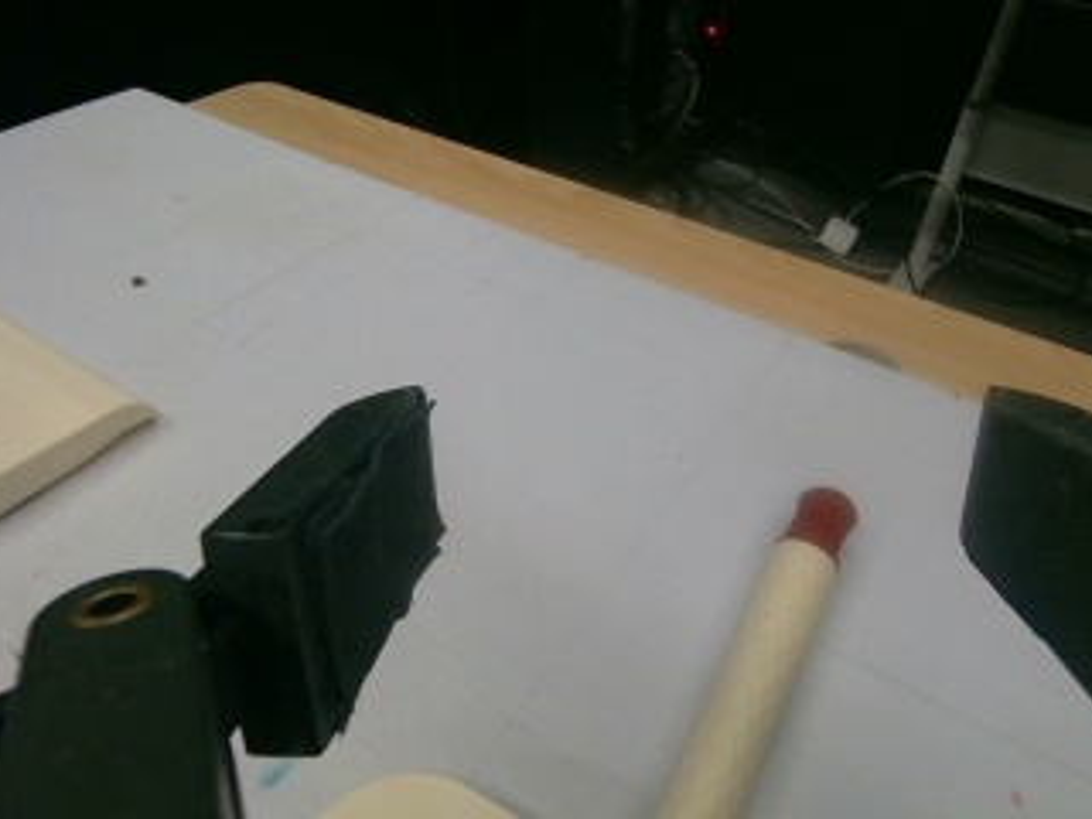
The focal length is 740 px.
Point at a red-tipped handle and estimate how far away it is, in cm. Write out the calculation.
Location: (772, 629)
Edge pixels: (731, 646), (796, 676)
Apparent size = √((796 - 731)² + (676 - 646)²) = 72 px
Real size ≈ 2.1 cm
Depth = focal length · real size / apparent size = 740 · 2.1 / 72 = 21.6 cm
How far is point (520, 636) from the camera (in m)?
0.239
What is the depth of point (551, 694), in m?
0.226
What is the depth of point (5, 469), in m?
0.255
